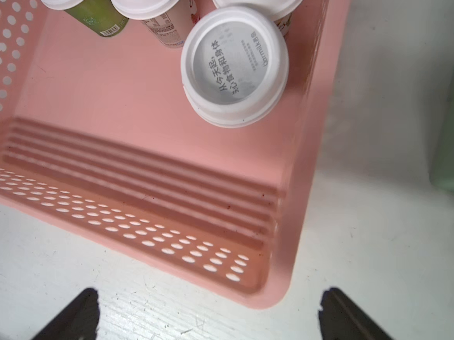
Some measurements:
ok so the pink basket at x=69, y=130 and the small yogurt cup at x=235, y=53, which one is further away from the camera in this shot The farther one is the pink basket.
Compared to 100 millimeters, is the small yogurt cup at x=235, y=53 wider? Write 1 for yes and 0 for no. 0
